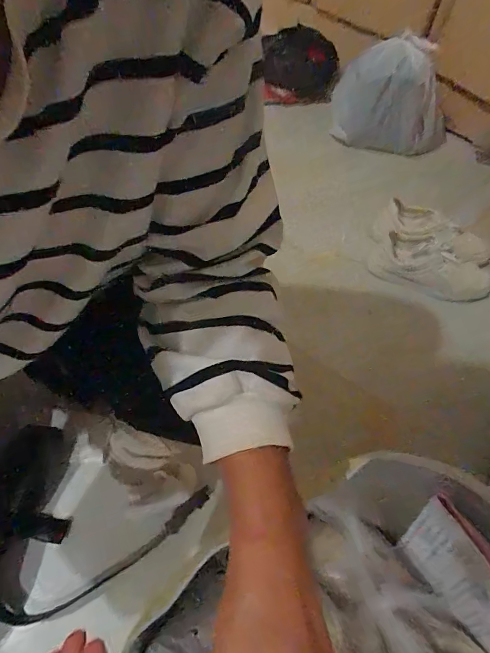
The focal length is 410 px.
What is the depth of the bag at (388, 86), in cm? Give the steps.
Edges: (404, 32), (404, 155)
True size ≈ 29.2 cm
Size in the image = 155 - 32 = 123 px
Distance from the camera = focal length * true size / size in the image = 410 * 29.2 / 123 = 97.3 cm
